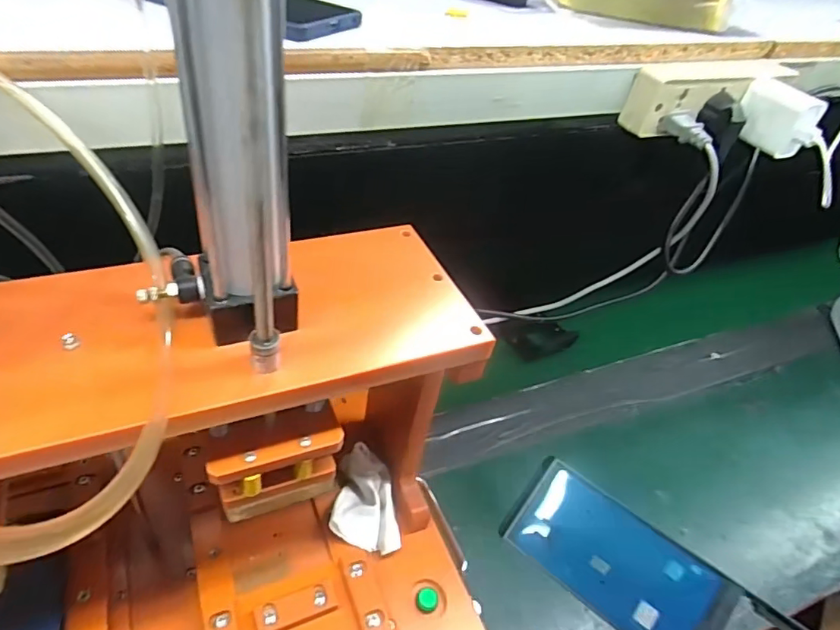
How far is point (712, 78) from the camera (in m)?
0.455
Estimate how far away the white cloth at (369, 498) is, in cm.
43.3
